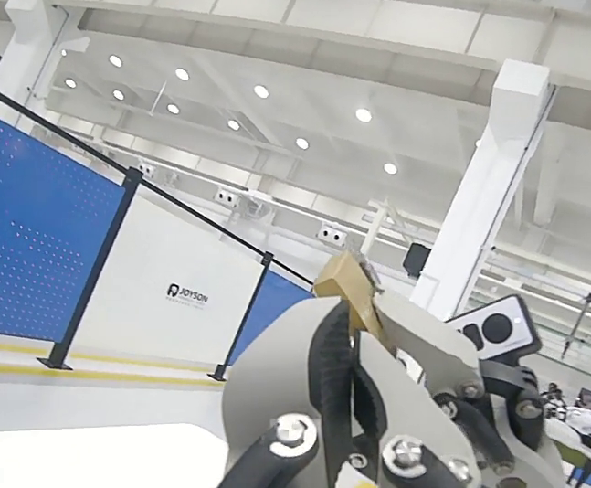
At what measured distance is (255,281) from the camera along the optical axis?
374.2 centimetres

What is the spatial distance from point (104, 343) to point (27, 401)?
0.829m

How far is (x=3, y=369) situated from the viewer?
6.860 feet

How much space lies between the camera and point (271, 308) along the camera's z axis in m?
4.015

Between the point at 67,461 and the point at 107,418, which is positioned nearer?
the point at 67,461

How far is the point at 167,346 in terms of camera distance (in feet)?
10.352

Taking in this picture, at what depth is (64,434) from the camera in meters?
0.513

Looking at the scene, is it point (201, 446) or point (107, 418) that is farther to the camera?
point (107, 418)

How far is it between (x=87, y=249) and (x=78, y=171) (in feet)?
1.286

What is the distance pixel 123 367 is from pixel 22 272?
883 mm

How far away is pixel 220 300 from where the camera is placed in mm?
3463

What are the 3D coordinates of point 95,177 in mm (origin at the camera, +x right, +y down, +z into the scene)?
(-981, -312, 2435)

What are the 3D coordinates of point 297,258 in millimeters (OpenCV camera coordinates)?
(28, 215, 6743)

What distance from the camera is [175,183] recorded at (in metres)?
7.507

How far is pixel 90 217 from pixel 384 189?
4.786 meters

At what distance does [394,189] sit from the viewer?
6544 millimetres
